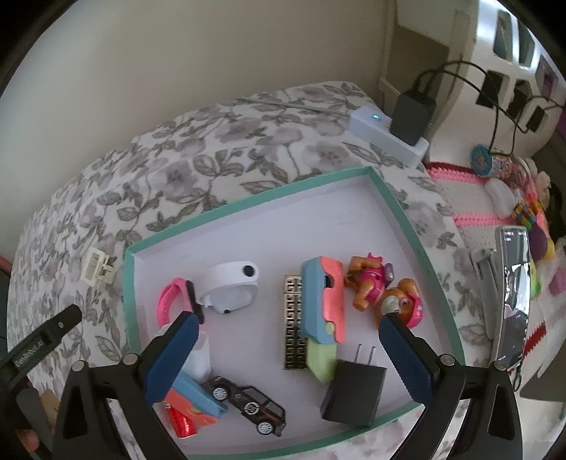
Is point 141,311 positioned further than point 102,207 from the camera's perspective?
No

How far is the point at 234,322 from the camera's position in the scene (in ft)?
0.62

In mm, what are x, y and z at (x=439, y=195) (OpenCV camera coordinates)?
(197, -69, 226)

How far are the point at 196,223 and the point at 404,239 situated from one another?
21.2 centimetres

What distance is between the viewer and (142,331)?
183mm

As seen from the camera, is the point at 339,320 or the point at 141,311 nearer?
the point at 339,320

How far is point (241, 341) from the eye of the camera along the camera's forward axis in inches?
7.13

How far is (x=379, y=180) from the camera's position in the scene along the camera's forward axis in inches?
8.13

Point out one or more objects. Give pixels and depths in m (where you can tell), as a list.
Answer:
- black plug [356,393]: 0.131 m
- pink-trimmed mat [463,198]: 0.236 m
- white power strip [387,136]: 0.237 m
- pink band [170,297]
- black toy car [248,403]: 0.134 m
- clip [97,269]

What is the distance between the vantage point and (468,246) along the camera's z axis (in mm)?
205

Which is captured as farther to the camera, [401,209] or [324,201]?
[324,201]

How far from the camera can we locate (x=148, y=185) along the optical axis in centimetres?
27.0

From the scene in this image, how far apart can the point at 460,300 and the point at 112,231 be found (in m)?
0.47

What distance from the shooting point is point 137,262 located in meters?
0.21

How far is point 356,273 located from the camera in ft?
0.60

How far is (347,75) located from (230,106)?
27.3 centimetres

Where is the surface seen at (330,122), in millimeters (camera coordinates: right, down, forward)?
(67, -196, 291)

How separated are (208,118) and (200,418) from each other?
0.44 m
